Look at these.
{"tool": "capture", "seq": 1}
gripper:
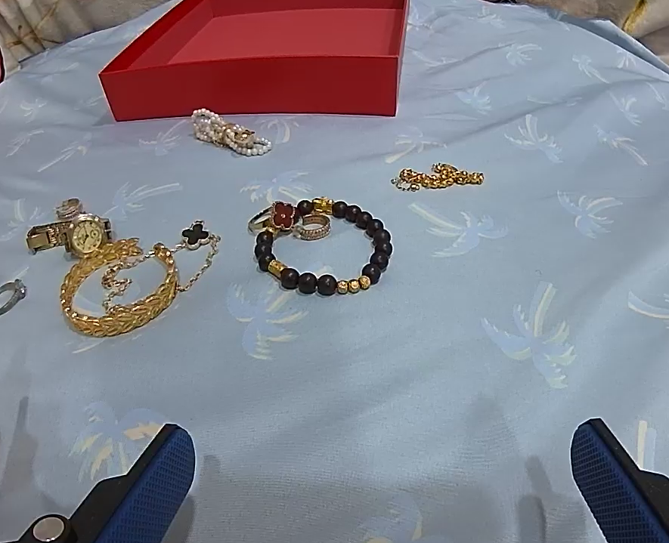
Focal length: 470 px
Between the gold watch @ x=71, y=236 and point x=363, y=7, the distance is 41.6 centimeters.
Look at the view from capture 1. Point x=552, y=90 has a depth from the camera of 37.9 centimeters.
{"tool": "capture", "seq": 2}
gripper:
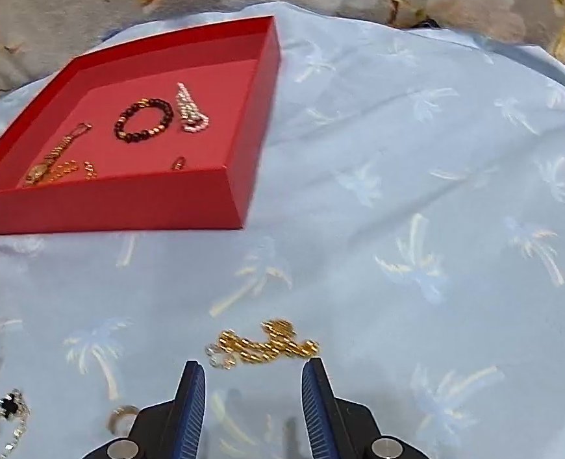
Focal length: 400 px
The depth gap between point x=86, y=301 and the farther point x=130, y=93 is 18.4 centimeters.
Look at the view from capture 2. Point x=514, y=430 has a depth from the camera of 13.6 centimeters.
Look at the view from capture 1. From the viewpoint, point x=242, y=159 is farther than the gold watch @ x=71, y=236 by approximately 7.0 centimeters.
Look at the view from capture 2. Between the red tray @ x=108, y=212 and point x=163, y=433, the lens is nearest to point x=163, y=433.
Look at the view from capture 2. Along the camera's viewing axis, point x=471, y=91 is 32.0 centimeters out.
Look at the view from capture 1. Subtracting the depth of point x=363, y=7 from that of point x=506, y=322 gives -29.7 centimeters.
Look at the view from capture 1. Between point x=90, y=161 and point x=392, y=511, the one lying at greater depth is point x=90, y=161.
